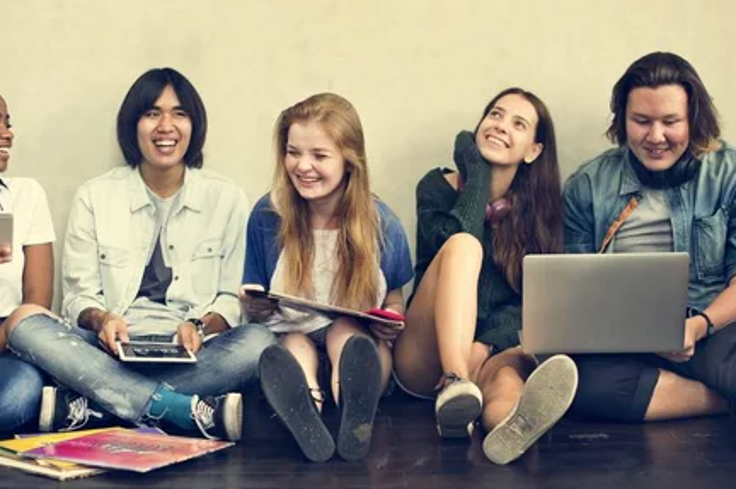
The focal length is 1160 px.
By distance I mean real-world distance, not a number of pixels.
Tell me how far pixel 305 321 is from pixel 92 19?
144 centimetres

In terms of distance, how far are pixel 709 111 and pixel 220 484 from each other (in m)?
1.91

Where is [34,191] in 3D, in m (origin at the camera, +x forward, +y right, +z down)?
(3.72, -1.08, -0.17)

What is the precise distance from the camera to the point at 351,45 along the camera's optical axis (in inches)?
166

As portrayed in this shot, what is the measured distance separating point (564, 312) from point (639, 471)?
0.48 meters

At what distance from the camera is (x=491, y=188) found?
3812mm

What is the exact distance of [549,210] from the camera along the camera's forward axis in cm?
381

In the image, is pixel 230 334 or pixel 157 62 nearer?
pixel 230 334

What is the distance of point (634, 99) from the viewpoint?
11.8ft

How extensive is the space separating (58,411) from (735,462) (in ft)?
6.15

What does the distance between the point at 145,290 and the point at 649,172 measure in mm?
1668

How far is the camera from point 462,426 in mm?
3181

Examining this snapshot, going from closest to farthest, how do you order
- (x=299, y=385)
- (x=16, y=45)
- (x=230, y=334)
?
(x=299, y=385) → (x=230, y=334) → (x=16, y=45)

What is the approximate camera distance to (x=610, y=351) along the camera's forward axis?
323cm

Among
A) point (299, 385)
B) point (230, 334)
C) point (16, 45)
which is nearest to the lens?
point (299, 385)

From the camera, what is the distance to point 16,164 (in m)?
4.19

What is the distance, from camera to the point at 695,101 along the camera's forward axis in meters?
3.58

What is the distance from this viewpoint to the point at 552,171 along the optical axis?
12.5ft

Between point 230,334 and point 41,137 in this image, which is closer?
point 230,334

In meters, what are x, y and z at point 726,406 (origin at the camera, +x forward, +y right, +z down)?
(3.60, 1.11, 0.50)

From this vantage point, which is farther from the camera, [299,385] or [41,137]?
[41,137]

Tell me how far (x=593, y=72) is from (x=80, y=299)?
202 cm

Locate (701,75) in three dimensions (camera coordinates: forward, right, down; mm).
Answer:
(4304, 1228, -622)
